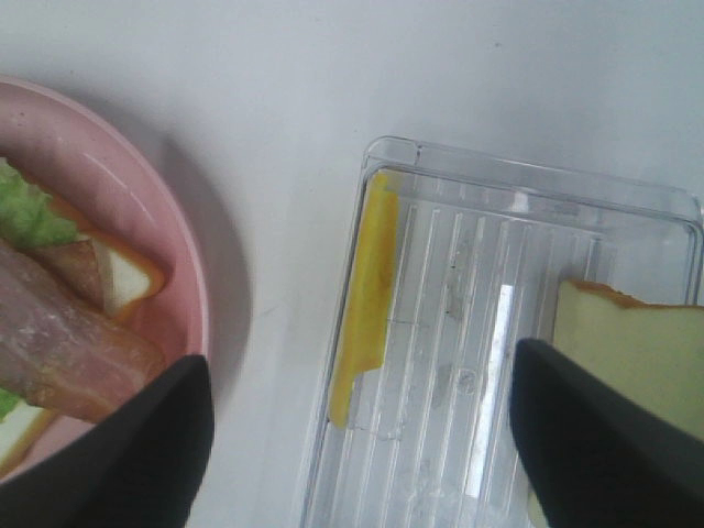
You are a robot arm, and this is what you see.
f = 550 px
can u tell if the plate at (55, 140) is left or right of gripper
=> left
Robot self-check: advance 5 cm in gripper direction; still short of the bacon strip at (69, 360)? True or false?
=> true
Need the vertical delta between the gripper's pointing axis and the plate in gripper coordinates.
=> up: 2.8 cm
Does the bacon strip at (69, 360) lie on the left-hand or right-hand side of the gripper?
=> left
